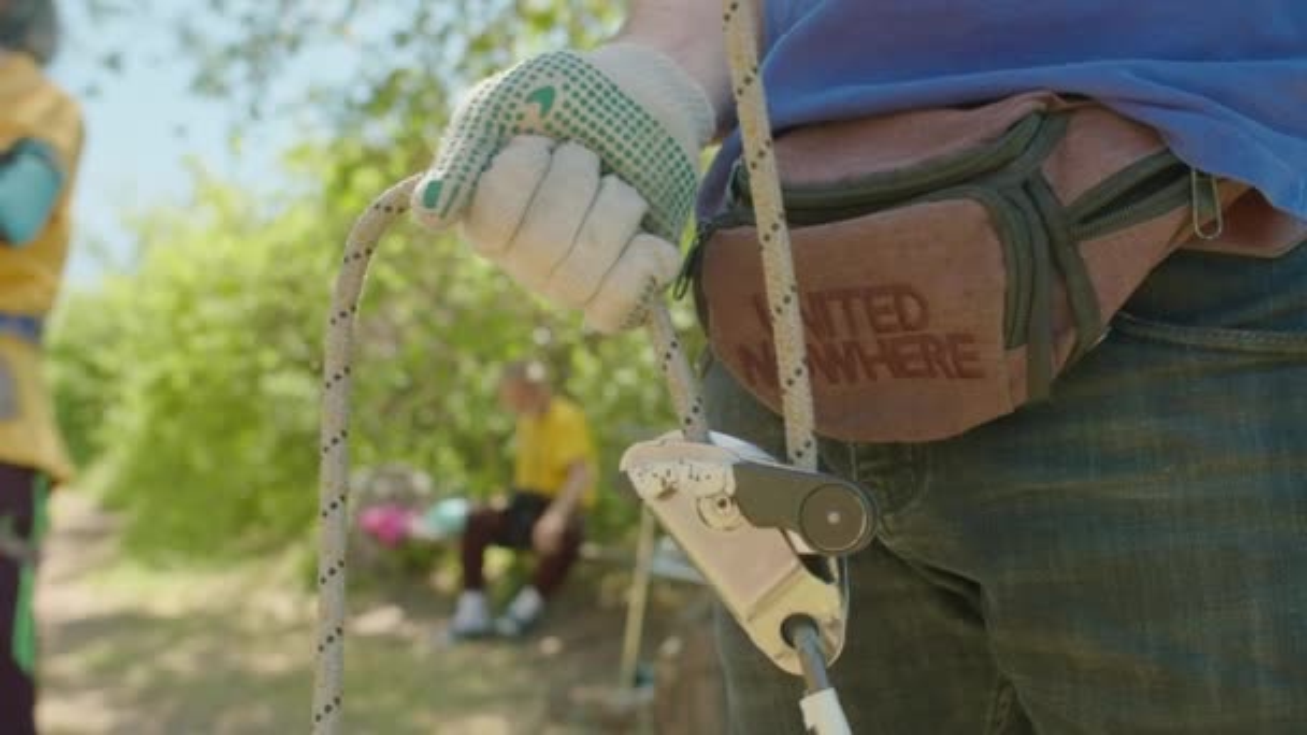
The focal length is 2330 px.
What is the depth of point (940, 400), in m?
1.173
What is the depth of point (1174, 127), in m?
1.139
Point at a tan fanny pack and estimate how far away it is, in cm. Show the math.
Location: (961, 256)
Edge pixels: (704, 321), (1254, 192)
Apparent size = sqrt((1254 - 704)^2 + (321 - 192)^2) = 565 px
True size: about 28.3 cm
Distance from the camera = focal length * true size / apparent size = 2330 * 28.3 / 565 = 116.7 cm
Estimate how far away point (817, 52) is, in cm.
126.8
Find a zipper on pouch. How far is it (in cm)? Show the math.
Location: (875, 188)
Edge pixels: (691, 243), (1060, 132)
Apparent size = sqrt((1060 - 691)^2 + (243 - 132)^2) = 385 px
True size: about 19.7 cm
Distance from the camera = focal length * true size / apparent size = 2330 * 19.7 / 385 = 119.2 cm
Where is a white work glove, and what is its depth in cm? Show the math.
Location: (577, 177)
Edge pixels: (428, 226), (712, 114)
Apparent size = sqrt((712 - 428)^2 + (226 - 114)^2) = 305 px
True size: about 15.0 cm
Distance from the camera = focal length * true size / apparent size = 2330 * 15.0 / 305 = 114.6 cm
